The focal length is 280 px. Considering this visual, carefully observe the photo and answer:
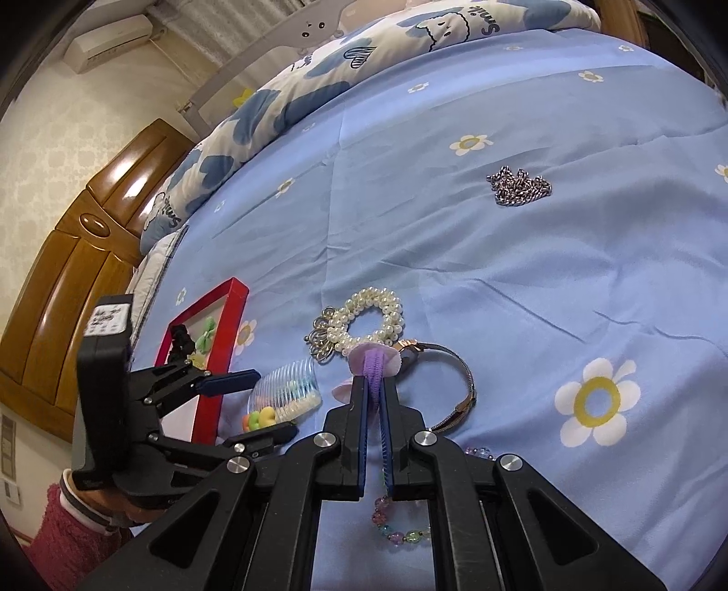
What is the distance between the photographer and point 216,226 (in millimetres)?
575

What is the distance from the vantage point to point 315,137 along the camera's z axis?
0.53 metres

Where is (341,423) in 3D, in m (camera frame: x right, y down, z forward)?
(-0.010, 0.037, 0.088)

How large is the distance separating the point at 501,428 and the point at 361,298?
0.454 feet

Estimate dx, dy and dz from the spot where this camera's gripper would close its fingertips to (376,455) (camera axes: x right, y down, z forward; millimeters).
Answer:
(2, 47, 18)

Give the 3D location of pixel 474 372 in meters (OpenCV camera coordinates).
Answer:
(0.059, 0.034, 0.148)

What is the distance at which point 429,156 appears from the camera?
0.928 feet

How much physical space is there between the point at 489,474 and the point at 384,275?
0.589 feet

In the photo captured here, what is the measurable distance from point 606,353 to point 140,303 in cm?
96.2

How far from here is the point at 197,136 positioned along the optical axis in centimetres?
129.9

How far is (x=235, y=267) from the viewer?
0.40m

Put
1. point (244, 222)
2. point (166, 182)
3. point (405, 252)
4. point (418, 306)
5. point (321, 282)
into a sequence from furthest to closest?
point (166, 182) → point (244, 222) → point (321, 282) → point (405, 252) → point (418, 306)

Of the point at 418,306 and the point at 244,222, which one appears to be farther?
the point at 244,222

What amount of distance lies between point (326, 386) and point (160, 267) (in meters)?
0.84

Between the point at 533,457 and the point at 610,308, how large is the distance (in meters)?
0.10

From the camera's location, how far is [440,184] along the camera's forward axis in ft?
0.82

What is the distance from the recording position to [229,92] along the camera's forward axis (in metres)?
1.10

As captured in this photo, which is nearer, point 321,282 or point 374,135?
point 321,282

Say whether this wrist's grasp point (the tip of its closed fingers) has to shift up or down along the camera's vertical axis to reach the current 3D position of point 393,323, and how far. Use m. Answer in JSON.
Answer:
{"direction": "up", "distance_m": 0.029}

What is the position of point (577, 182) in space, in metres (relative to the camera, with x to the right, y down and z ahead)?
(0.173, -0.109, 0.167)

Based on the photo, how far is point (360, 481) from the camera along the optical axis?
6.6 cm

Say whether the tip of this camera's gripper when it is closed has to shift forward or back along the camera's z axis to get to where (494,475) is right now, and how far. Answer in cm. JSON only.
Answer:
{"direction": "back", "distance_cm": 6.7}

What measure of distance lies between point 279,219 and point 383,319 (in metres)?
0.29

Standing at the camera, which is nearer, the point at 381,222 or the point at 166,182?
the point at 381,222

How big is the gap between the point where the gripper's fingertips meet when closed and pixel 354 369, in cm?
1.6

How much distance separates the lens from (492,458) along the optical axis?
0.12 m

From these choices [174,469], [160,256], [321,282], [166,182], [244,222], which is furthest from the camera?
[166,182]
